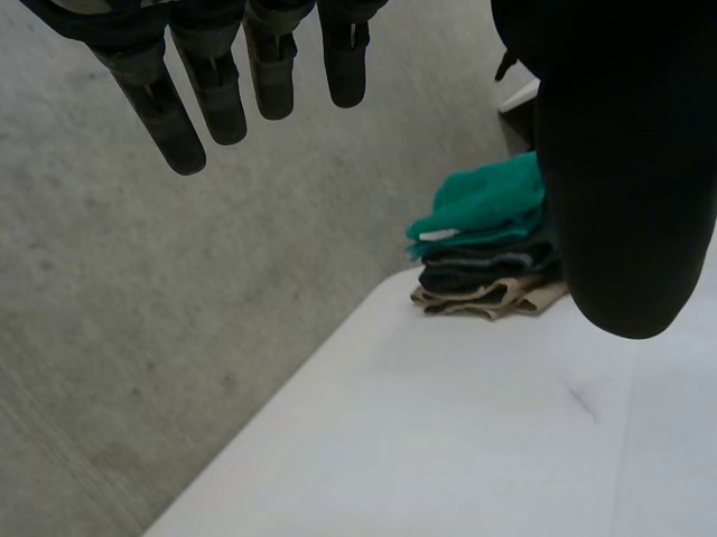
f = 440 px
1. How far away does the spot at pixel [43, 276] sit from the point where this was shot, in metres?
Around 0.549 m.
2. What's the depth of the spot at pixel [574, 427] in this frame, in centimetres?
Looks like 35.1 cm.
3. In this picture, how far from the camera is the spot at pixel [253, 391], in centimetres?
About 71.9 cm.
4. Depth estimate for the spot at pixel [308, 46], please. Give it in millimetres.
985 mm.
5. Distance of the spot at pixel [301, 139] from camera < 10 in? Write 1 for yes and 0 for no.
0
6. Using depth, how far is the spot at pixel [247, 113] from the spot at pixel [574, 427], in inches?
It comes to 29.2 in.
